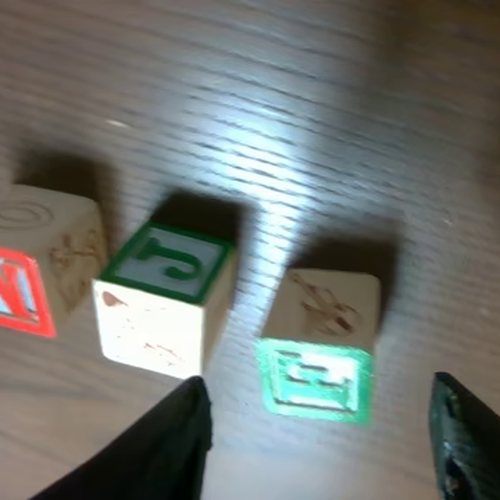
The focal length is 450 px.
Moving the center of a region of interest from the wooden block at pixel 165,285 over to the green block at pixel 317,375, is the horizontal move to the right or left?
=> Right
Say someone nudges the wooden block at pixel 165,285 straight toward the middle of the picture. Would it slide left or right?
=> Right
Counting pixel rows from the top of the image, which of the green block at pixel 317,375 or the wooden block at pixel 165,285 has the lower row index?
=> The wooden block
